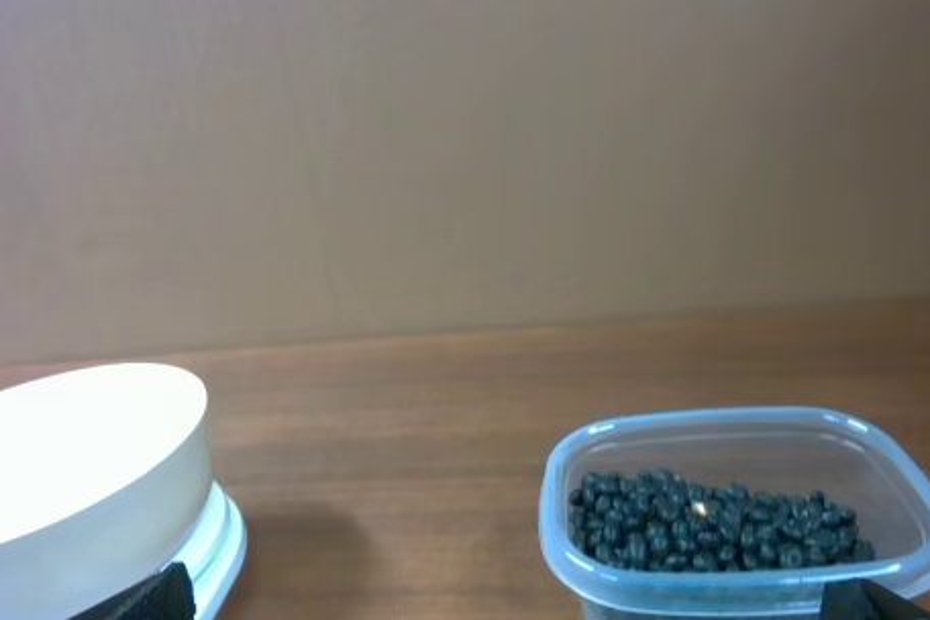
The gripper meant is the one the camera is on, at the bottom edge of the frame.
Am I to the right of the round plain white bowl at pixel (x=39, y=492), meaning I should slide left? yes
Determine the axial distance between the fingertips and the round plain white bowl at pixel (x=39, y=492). Close to 23.1 centimeters.
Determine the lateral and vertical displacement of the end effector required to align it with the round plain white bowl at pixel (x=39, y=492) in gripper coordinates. Move 26.8 centimeters left and 14.6 centimeters down.
